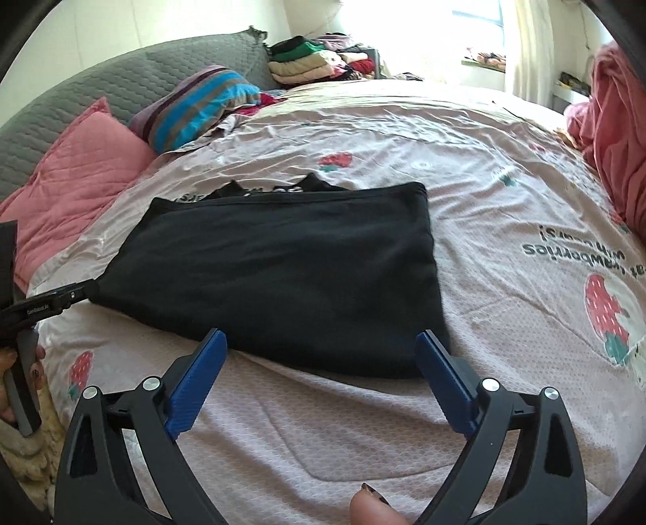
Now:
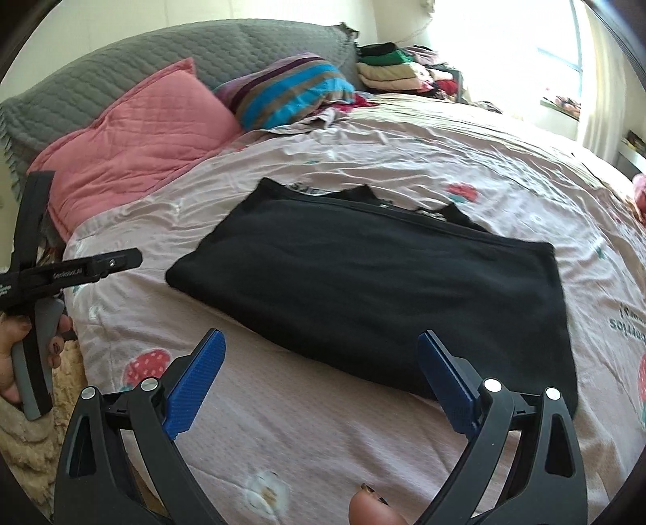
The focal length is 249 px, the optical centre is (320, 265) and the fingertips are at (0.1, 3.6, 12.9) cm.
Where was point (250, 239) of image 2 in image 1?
[137, 251]
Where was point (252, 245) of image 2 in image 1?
[136, 255]
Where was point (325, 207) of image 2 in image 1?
[196, 209]
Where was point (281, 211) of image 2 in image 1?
[163, 222]
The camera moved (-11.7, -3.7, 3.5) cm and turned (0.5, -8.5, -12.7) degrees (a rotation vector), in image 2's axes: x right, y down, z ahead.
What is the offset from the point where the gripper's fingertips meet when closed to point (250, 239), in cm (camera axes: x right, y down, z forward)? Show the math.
Match in image 1: (137, 251)
Lens distortion: too large to triangulate
Depth by eye ≈ 26.1 cm
Right of the camera ≈ -7.6 cm
Down from the camera ≈ -2.8 cm
Offset = (right, down, depth) - fingertips = (-7.6, -2.8, 26.1) - (0.1, 3.6, 12.9) = (-7.7, -6.4, 13.2) cm
Would closing now pinch that exact spot? no
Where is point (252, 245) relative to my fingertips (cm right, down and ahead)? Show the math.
Match in image 1: (136, 255)
Lens distortion: too large to triangulate
Depth by eye ≈ 25.2 cm
Right of the camera ≈ -7.2 cm
Down from the camera ≈ -2.1 cm
Offset = (right, down, depth) - fingertips = (-7.2, -2.1, 25.2) - (0.1, 3.6, 12.9) = (-7.3, -5.7, 12.3) cm
Would closing now pinch that exact spot? no
